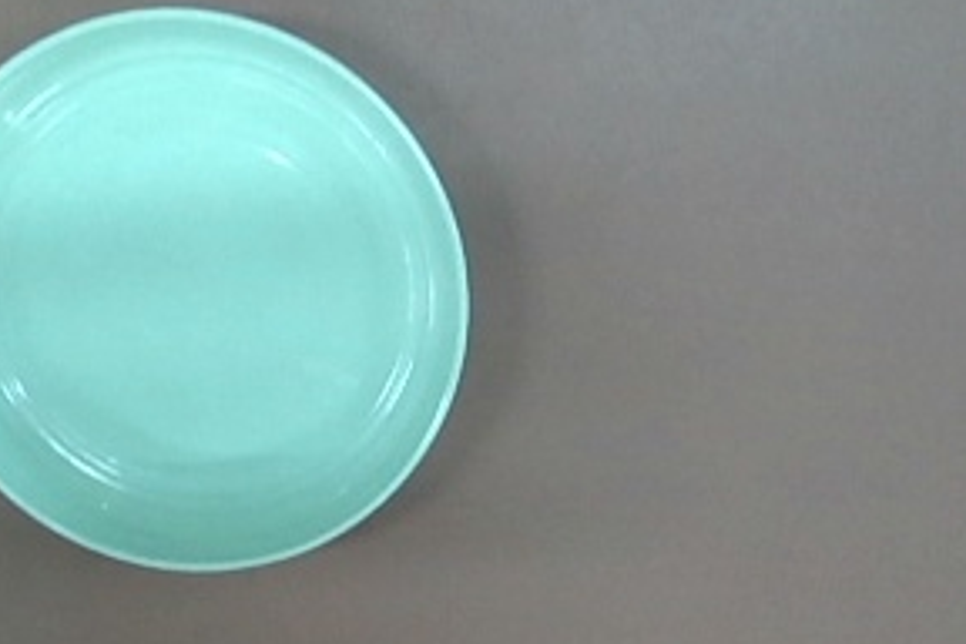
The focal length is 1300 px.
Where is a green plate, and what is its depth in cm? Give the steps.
Location: (186, 276)
Opposite edges: (64, 530), (307, 44)
Apparent span = √((307 - 64)² + (530 - 44)²) = 543 px
Real span ≈ 19.7 cm
Depth = focal length × real span / apparent span = 1300 × 19.7 / 543 = 47.2 cm
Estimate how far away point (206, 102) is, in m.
0.46
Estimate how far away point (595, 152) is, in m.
0.47
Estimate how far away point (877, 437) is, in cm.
50.1
